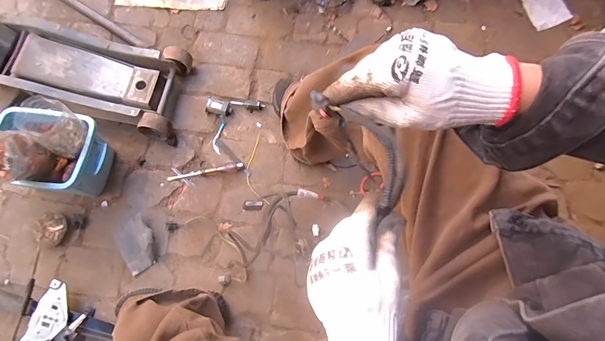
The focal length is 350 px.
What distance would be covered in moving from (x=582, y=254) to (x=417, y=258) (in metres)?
0.175

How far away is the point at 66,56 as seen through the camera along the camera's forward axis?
3.002 feet

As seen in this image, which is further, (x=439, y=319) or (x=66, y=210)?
(x=66, y=210)

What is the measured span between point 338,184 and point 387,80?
0.669m

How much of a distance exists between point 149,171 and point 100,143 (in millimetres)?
147

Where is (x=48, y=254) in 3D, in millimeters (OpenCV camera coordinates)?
(-648, 214, 846)

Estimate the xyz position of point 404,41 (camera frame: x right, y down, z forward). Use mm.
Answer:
(81, -103, 293)

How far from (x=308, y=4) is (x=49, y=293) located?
3.560 ft

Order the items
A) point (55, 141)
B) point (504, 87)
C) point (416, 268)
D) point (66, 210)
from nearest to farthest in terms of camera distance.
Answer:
point (504, 87) < point (416, 268) < point (55, 141) < point (66, 210)

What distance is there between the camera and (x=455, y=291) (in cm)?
44.9

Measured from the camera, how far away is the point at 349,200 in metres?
0.944

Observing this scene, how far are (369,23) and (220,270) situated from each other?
2.834ft

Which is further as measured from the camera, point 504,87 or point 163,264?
point 163,264

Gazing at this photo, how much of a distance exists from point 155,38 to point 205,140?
37.2 cm

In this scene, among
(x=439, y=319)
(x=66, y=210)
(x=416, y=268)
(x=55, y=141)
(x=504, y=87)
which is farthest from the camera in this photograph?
(x=66, y=210)

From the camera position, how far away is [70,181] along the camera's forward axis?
0.785 metres

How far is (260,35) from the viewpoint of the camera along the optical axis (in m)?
1.070

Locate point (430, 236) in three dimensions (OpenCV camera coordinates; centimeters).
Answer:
(17.2, 8.9, 49.7)

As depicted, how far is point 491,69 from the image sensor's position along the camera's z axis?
0.994 ft

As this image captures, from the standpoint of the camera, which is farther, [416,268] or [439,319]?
[416,268]

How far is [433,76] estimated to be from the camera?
282 millimetres

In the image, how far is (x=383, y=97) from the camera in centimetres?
30.5

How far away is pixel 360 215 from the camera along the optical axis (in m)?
0.331
